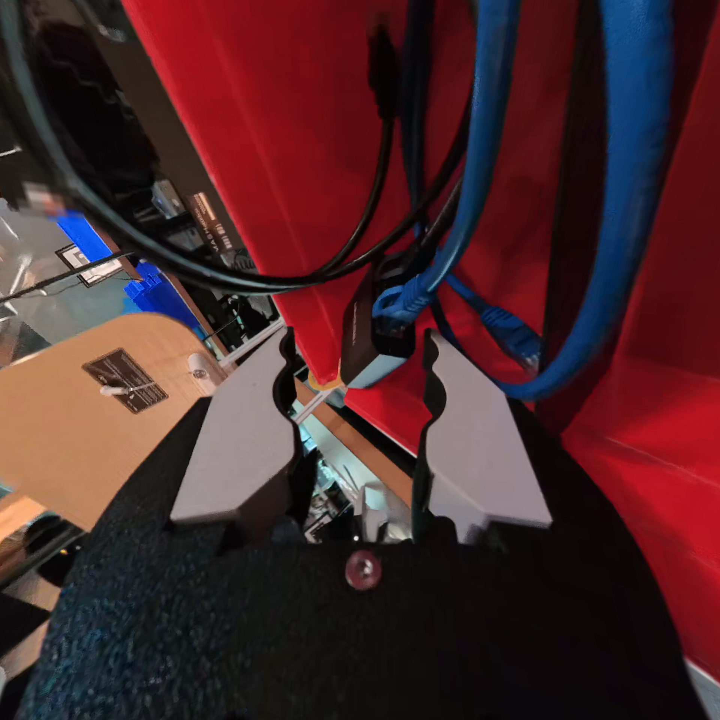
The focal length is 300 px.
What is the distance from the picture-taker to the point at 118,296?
3.137 meters

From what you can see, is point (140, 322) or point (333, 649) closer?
point (333, 649)

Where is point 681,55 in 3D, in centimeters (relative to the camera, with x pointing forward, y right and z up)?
(7.9, 8.4, 7.9)

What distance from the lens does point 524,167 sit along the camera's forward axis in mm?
134

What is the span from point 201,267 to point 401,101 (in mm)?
113

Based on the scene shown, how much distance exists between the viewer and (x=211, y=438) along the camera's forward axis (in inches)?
3.04

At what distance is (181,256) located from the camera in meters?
0.118

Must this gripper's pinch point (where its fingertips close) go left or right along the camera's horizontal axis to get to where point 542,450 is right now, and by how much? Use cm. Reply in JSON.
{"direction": "right", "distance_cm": 4.5}

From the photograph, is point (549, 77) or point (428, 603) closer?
point (428, 603)

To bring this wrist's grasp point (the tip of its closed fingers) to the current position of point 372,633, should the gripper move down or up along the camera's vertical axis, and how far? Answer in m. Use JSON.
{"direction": "down", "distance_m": 0.054}

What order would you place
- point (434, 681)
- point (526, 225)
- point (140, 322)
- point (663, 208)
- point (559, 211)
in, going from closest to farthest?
point (434, 681), point (559, 211), point (663, 208), point (526, 225), point (140, 322)

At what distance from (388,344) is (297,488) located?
0.071 metres

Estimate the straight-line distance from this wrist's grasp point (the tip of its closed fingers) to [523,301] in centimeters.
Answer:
9.7

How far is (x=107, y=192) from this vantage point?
0.099 meters

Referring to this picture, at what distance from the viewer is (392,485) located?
0.413 m

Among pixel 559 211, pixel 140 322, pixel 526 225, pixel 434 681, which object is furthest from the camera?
pixel 140 322

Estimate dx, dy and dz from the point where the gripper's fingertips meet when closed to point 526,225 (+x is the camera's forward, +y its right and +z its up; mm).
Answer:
(-4, 81, 51)

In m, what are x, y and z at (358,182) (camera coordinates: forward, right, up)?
(0.177, -0.001, 0.104)

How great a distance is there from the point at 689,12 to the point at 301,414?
461 mm

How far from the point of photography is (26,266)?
101.07 inches

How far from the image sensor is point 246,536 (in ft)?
0.213

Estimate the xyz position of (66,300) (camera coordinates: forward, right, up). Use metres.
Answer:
(2.914, -2.834, 0.570)

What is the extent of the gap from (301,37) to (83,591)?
20.1 centimetres

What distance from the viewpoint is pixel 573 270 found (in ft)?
0.253

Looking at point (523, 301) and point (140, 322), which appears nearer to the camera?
point (523, 301)

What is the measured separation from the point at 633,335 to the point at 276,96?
0.197 metres
